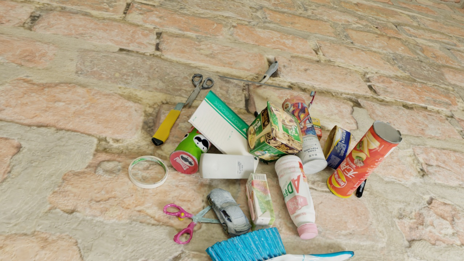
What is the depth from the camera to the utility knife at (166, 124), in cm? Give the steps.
Edge pixels: (183, 103), (154, 144)
Actual size parallel to the image plane ~ 13.3 cm
Size in pixels = sqrt((183 - 154)**2 + (144 - 103)**2) = 50 px
Focal length ~ 330 px
Distance = focal length * actual size / size in pixels = 330 * 13.3 / 50 = 87.8 cm
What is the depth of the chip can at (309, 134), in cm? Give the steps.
Edge pixels: (290, 97), (316, 172)
Actual size parallel to the image plane ~ 21.6 cm
Size in pixels = sqrt((316 - 290)**2 + (172 - 97)**2) = 79 px
Distance = focal length * actual size / size in pixels = 330 * 21.6 / 79 = 90.2 cm
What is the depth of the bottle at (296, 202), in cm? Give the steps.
Edge pixels: (285, 155), (310, 239)
Actual size parallel to the image plane ~ 20.2 cm
Size in pixels = sqrt((310 - 285)**2 + (239 - 155)**2) = 88 px
Distance = focal length * actual size / size in pixels = 330 * 20.2 / 88 = 75.8 cm
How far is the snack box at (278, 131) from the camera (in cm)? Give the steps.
Edge pixels: (268, 101), (268, 161)
Actual size parallel to the image plane ~ 15.3 cm
Size in pixels = 161 - 101 = 60 px
Distance = focal length * actual size / size in pixels = 330 * 15.3 / 60 = 84.2 cm
